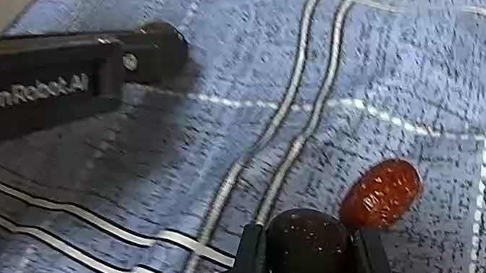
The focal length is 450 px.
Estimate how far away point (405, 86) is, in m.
0.174
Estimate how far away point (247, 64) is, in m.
0.199
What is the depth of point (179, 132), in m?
0.176
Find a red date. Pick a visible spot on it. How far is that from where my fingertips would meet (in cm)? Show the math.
Where the fingertips would meet: at (308, 244), depth ≈ 12.9 cm
Red date: at (382, 193), depth ≈ 13.8 cm
Ahead = object depth - fingertip depth = 13.8 - 12.9 = 0.9 cm
Right of the fingertips ≈ 2.3 cm
Down from the fingertips ≈ -1.4 cm
Total distance = sqrt(ahead^2 + right^2 + down^2) = sqrt(0.9^2 + 2.3^2 + (-1.4)^2) = 2.8 cm
